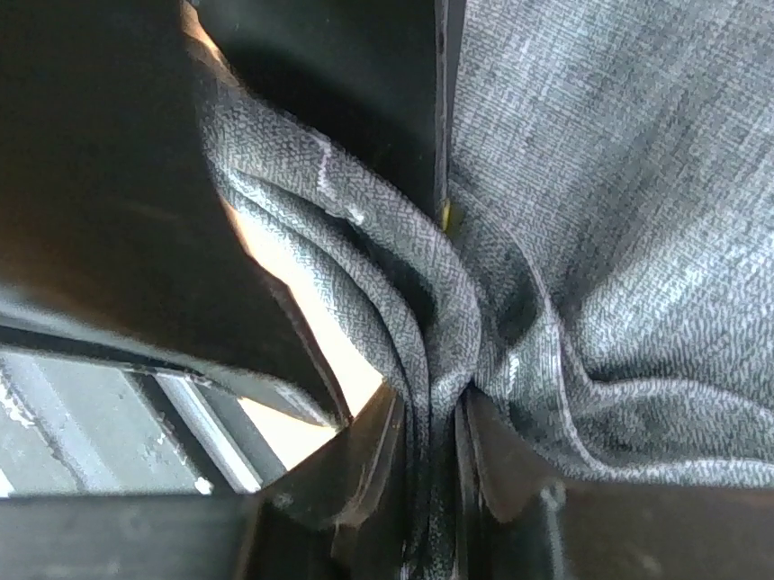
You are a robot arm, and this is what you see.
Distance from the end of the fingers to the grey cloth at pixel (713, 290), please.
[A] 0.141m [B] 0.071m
B
